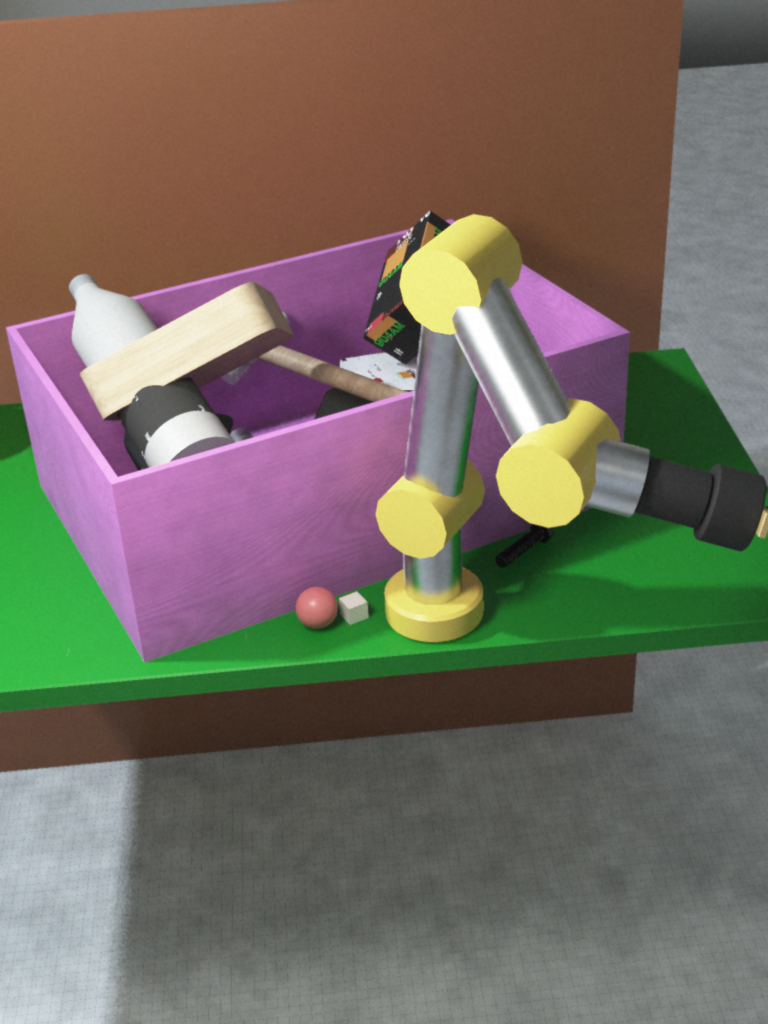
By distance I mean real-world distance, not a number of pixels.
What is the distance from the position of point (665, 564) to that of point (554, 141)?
28.40 inches

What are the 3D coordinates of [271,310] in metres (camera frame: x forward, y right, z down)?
(1.444, -0.118, -0.212)

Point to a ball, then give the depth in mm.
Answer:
[316, 607], 1433 mm

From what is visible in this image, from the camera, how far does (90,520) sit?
147.1 cm

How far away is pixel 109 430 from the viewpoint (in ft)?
5.662

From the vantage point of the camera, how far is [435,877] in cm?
225.3

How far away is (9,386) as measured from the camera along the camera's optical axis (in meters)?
2.081

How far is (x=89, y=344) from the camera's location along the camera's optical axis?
4.828 feet

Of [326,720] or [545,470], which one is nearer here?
[545,470]

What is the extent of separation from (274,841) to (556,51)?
1.344 m

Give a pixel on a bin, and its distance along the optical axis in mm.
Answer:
(191, 348), 1408 mm

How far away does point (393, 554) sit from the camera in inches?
59.74

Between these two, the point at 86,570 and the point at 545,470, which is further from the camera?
the point at 86,570

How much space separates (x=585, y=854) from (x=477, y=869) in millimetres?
182

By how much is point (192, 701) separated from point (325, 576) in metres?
1.042

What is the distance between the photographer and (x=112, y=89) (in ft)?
6.076

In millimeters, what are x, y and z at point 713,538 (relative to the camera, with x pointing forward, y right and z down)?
(1161, 279, 22)

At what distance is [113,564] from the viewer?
142.4cm

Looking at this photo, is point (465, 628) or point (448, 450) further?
point (465, 628)
